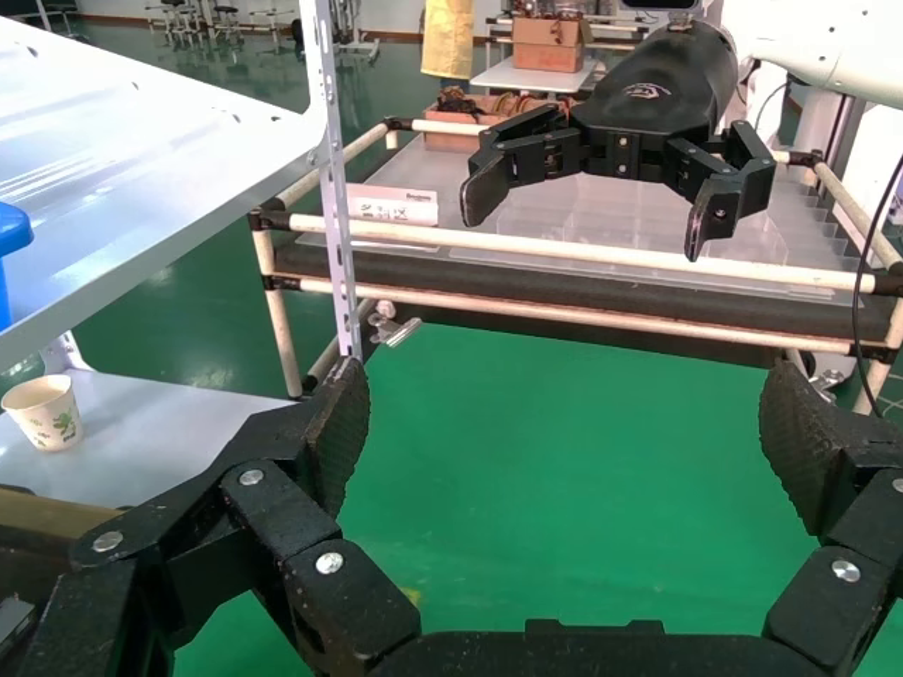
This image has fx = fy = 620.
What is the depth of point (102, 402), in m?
0.856
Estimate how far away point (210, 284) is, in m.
2.532
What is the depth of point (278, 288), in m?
1.097
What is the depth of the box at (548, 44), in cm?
344.1
